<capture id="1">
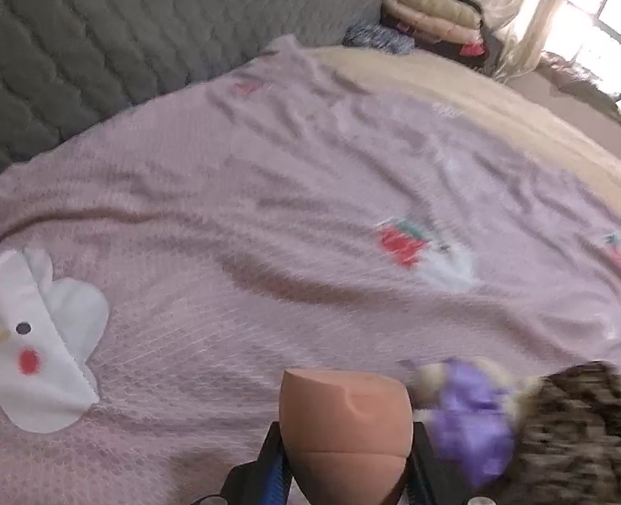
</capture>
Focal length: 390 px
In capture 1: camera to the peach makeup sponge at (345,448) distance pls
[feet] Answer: The peach makeup sponge at (345,448) sits about 0.3ft away.
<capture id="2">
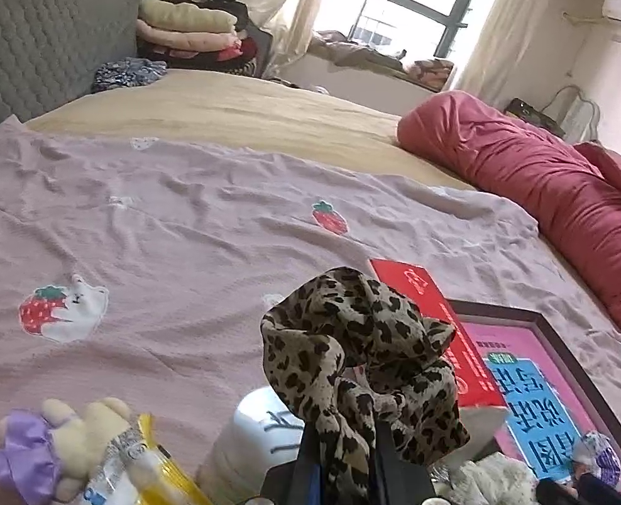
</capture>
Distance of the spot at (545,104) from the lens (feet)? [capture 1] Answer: About 7.8ft.
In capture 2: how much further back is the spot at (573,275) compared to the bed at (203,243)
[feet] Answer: Around 1.1ft, I think.
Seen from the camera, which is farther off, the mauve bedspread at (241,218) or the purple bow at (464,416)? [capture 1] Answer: the mauve bedspread
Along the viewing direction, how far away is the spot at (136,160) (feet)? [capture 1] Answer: Depth: 0.9ft.
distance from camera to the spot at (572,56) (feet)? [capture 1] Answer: It's 8.4ft away.
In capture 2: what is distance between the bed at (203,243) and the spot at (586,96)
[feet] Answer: I'd say 11.7ft.
